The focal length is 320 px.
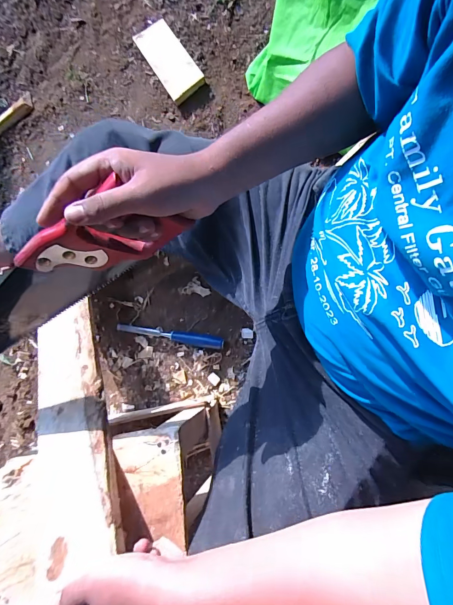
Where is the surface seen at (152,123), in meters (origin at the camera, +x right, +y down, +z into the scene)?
(-0.167, -0.424, 0.739)

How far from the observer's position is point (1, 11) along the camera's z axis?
1046 millimetres

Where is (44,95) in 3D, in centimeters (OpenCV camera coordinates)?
(-48.6, -57.0, 88.9)

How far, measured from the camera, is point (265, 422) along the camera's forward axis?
41.7 centimetres

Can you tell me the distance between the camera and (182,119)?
0.718 metres

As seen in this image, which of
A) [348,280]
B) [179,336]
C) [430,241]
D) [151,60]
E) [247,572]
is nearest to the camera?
[430,241]

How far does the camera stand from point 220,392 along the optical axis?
2.120ft

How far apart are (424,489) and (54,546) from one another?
0.479 meters

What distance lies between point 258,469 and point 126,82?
2.900 feet

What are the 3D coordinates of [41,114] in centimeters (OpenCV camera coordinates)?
(-48.4, -50.8, 87.9)

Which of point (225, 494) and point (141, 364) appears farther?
point (141, 364)

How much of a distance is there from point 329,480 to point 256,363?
0.165 metres

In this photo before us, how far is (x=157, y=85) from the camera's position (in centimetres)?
74.5

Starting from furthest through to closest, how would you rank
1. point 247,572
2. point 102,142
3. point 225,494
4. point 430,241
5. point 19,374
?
point 19,374 > point 102,142 > point 225,494 > point 247,572 > point 430,241

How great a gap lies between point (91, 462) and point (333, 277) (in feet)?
1.203

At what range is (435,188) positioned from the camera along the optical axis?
0.183 metres

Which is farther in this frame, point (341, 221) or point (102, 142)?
point (102, 142)

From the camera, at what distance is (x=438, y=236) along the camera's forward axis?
184 mm

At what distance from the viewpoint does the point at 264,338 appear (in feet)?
1.476

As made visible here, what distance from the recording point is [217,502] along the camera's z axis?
0.418 metres

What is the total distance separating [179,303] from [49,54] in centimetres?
83.7

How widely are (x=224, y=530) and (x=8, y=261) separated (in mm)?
670

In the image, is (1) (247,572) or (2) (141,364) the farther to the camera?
(2) (141,364)
